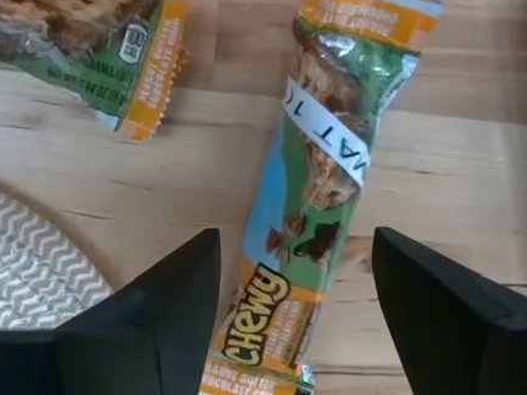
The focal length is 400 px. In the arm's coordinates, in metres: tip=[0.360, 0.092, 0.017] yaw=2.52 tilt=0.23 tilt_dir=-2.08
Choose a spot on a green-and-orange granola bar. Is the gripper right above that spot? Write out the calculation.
Green-and-orange granola bar: pixel (326, 186)
Going straight down, the gripper lands at: (298, 232)
Gap right in the image ≈ 0.008 m
Gap up in the image ≈ 0.014 m
Image right, in the arm's axes = (cos(yaw), sin(yaw)) = (cos(2.52), sin(2.52)) = (-0.813, 0.582)
Image up, in the arm's axes = (-sin(yaw), cos(yaw)) = (-0.582, -0.813)
Move = gap right × image right + gap up × image up = 0.008 × (-0.813, 0.582) + 0.014 × (-0.582, -0.813) = (-0.015, -0.007) m
Target = tip + move = (0.360, 0.092) + (-0.015, -0.007) = (0.345, 0.085) m
Length of the move = √((-0.015)² + (-0.007)²) = 0.017 m
Lined up (within 0.02 m)? 0.017 < 0.02, so yes
